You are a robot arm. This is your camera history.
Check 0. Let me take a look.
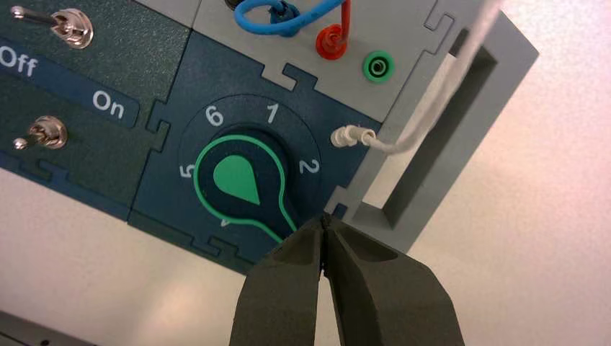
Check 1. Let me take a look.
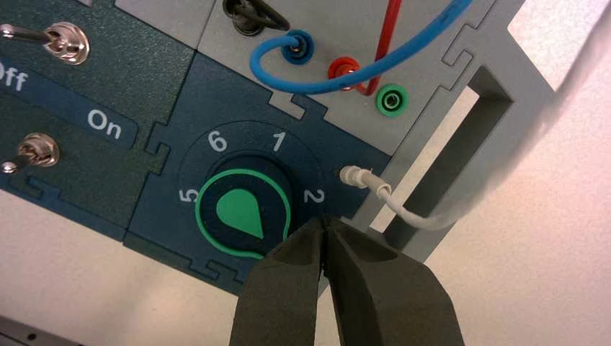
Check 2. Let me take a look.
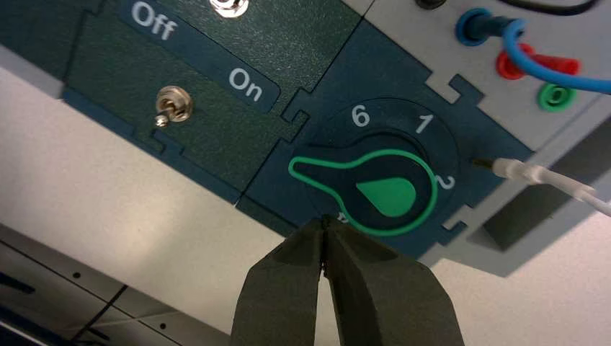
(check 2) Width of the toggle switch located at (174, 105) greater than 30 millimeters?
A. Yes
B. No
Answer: B. No
